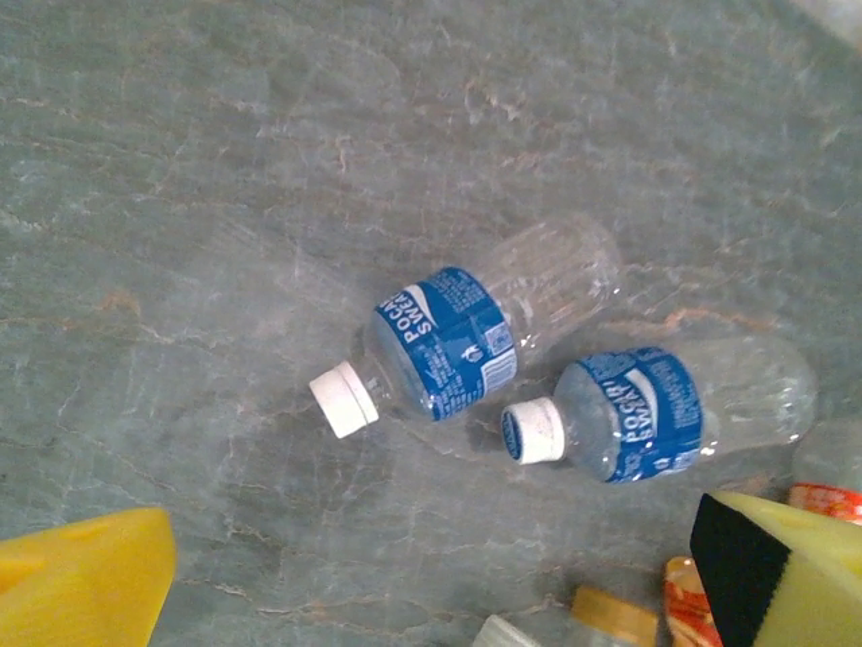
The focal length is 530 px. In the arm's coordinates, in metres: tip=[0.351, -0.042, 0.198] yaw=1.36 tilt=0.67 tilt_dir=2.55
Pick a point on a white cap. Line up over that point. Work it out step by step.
White cap: pixel (340, 391)
Spot straight below the gripper: (333, 452)
Offset right in the image ≈ -0.002 m
Offset up in the image ≈ 0.029 m
Image right, in the arm's axes = (cos(yaw), sin(yaw)) = (cos(1.36), sin(1.36)) = (0.209, 0.978)
Image up, in the arm's axes = (-sin(yaw), cos(yaw)) = (-0.978, 0.209)
Move = offset right × image right + offset up × image up = -0.002 × (0.209, 0.978) + 0.029 × (-0.978, 0.209) = (-0.029, 0.004) m
Target = tip + move = (0.351, -0.042) + (-0.029, 0.004) = (0.322, -0.038) m
Distance to move = √((-0.029)² + 0.004²) = 0.029 m
Lined up to begin with (within 0.02 m)? 0.029 ≥ 0.02, so no
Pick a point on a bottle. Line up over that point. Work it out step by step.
Bottle: pixel (447, 340)
Spot straight below the gripper: (333, 452)
Offset right in the image ≈ 0.042 m
Offset up in the image ≈ 0.050 m
Image right, in the arm's axes = (cos(yaw), sin(yaw)) = (cos(1.36), sin(1.36)) = (0.209, 0.978)
Image up, in the arm's axes = (-sin(yaw), cos(yaw)) = (-0.978, 0.209)
Move = offset right × image right + offset up × image up = 0.042 × (0.209, 0.978) + 0.050 × (-0.978, 0.209) = (-0.040, 0.052) m
Target = tip + move = (0.351, -0.042) + (-0.040, 0.052) = (0.311, 0.010) m
Distance to move = √((-0.040)² + 0.052²) = 0.066 m
Lined up to begin with (within 0.02 m)? 0.066 ≥ 0.02, so no
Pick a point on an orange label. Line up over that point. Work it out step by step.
Orange label: pixel (830, 502)
Spot straight below the gripper: (333, 452)
Offset right in the image ≈ 0.267 m
Offset up in the image ≈ -0.032 m
Image right, in the arm's axes = (cos(yaw), sin(yaw)) = (cos(1.36), sin(1.36)) = (0.209, 0.978)
Image up, in the arm's axes = (-sin(yaw), cos(yaw)) = (-0.978, 0.209)
Move = offset right × image right + offset up × image up = 0.267 × (0.209, 0.978) + (-0.032) × (-0.978, 0.209) = (0.087, 0.254) m
Target = tip + move = (0.351, -0.042) + (0.087, 0.254) = (0.438, 0.212) m
Distance to move = √(0.087² + 0.254²) = 0.268 m
Lined up to begin with (within 0.02 m)? 0.268 ≥ 0.02, so no
